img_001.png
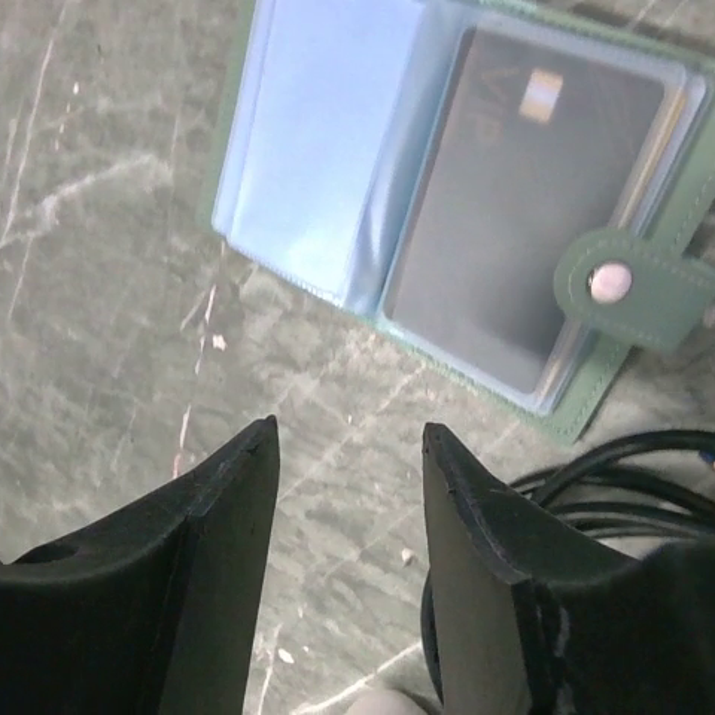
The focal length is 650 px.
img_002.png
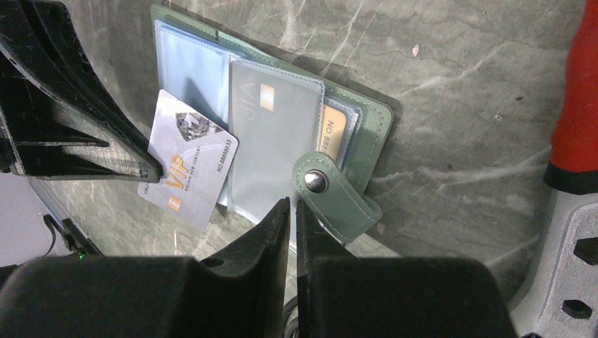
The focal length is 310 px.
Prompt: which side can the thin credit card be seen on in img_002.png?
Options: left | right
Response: left

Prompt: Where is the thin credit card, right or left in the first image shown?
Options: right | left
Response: right

